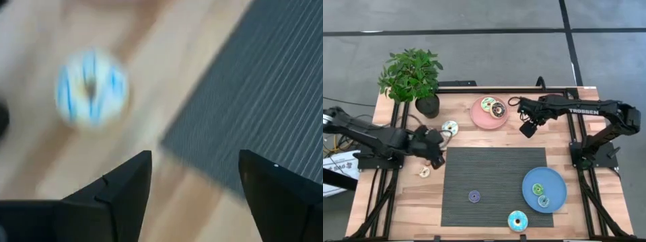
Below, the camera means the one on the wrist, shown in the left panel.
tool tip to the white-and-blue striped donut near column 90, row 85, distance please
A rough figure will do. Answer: 18 centimeters
